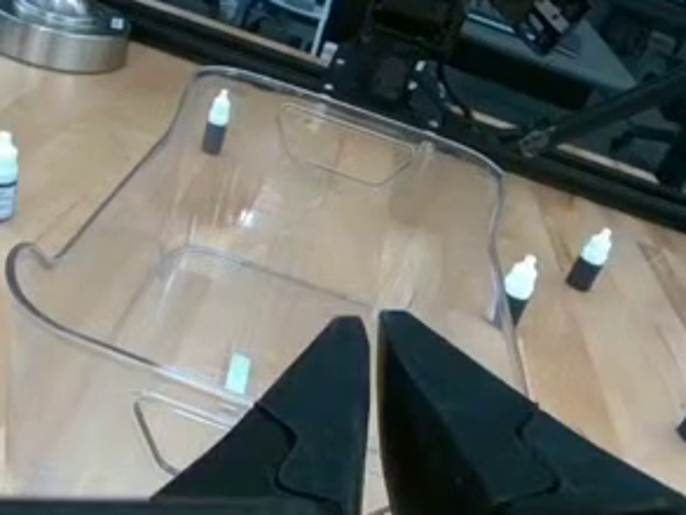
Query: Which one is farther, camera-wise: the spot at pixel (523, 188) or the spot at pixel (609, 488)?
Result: It would be the spot at pixel (523, 188).
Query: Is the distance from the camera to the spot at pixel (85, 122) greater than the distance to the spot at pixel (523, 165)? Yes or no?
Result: no
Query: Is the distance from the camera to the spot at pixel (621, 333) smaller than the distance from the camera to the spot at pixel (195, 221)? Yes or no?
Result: no
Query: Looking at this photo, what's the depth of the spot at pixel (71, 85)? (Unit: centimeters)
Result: It's 58.3 cm away.
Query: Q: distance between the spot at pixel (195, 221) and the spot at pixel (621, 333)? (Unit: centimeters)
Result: I'd say 29.9 cm.
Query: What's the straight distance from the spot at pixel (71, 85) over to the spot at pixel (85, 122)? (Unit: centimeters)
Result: ~6.9 cm
